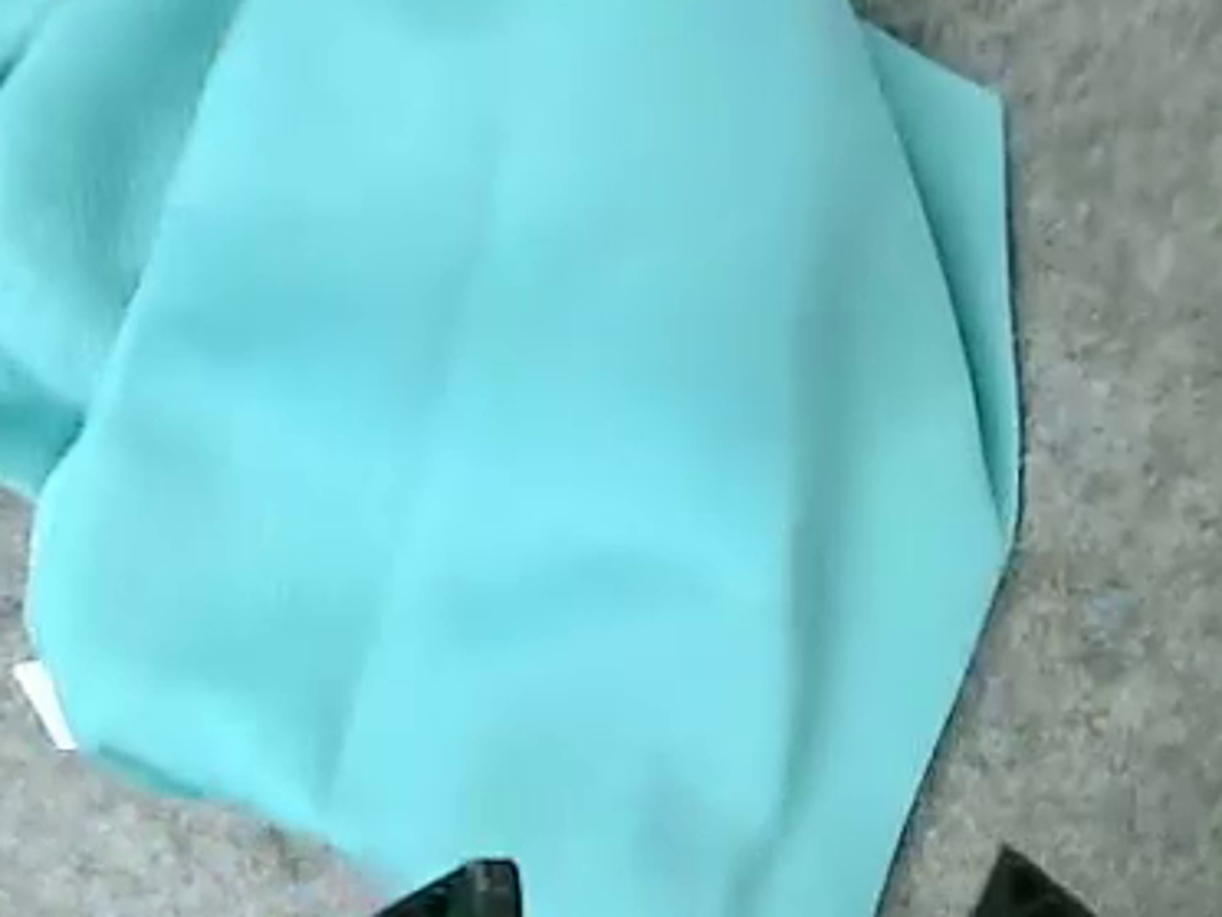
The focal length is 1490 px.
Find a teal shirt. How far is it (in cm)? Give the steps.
Position in the image: (497, 484)
Edges: (31, 529), (1013, 529)
Apparent size = 1013 - 31 = 982 px
Physical size ~ 15.4 cm
Depth = focal length * physical size / apparent size = 1490 * 15.4 / 982 = 23.4 cm
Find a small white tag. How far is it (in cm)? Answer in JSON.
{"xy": [44, 705], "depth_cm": 24.2}
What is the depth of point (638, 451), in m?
0.23
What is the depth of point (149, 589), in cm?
23.9
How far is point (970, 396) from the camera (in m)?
0.23
